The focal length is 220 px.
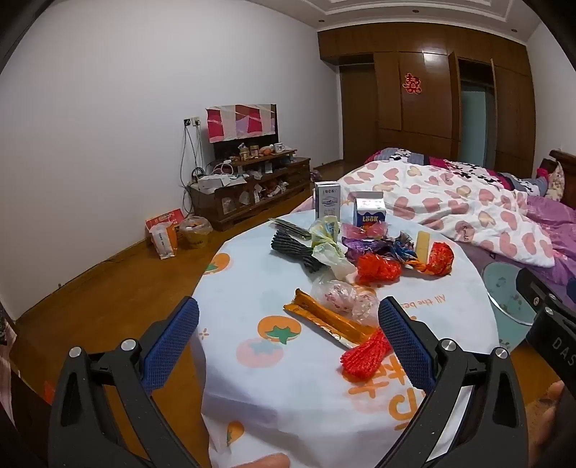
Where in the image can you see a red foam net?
(365,354)

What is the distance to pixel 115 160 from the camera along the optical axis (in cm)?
138.1

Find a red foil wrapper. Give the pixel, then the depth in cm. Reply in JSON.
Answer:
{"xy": [439, 257], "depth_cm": 36.5}

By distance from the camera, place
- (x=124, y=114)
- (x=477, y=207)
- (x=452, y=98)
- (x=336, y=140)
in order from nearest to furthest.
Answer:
(x=477, y=207)
(x=124, y=114)
(x=452, y=98)
(x=336, y=140)

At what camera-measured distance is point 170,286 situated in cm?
133.8

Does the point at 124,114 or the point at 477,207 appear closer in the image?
the point at 477,207

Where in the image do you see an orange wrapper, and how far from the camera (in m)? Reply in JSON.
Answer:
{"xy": [329, 320], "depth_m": 0.310}

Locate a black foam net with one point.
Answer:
(293, 246)

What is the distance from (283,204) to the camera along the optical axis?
8.126ft

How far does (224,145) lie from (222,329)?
2.116 meters

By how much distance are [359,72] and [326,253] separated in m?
4.408

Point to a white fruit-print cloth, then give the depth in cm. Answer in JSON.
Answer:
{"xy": [252, 388], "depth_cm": 22.2}

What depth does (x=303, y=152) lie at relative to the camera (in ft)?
10.899

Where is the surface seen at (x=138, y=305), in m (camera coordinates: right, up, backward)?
(-0.988, -0.452, -1.169)

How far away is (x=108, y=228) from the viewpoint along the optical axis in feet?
4.838

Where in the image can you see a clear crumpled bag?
(342, 297)

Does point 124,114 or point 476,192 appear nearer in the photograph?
point 476,192

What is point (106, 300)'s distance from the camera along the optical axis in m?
1.175

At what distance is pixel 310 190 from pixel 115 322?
100.51 inches

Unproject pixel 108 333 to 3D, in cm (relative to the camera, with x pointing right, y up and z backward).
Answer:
(-110.9, -59.7, -93.1)

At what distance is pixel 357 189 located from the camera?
42.30 inches

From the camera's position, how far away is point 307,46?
105.55 inches

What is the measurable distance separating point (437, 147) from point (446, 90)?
3.013 feet
